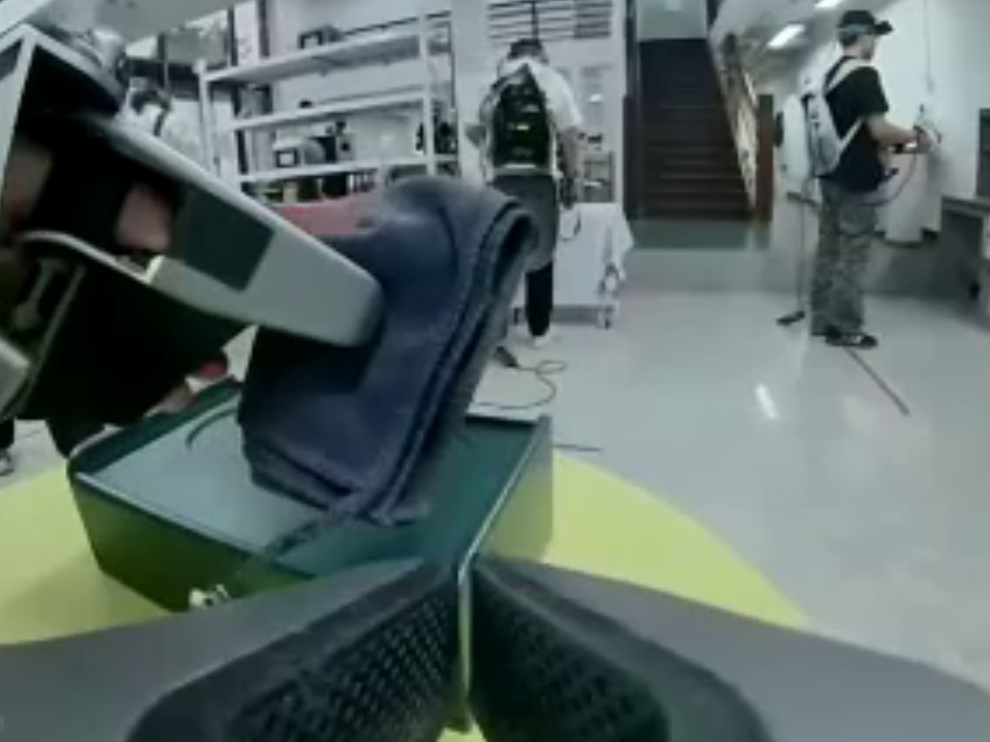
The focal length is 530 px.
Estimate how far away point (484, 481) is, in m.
0.249
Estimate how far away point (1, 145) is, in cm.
9.5
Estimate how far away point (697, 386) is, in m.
2.152
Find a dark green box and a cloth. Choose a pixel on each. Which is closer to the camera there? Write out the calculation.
Dark green box: pixel (176, 516), depth ~ 22.8 cm
Cloth: pixel (348, 432), depth ~ 16.9 cm
Compare the depths: 16.9 < 22.8
Closer: cloth
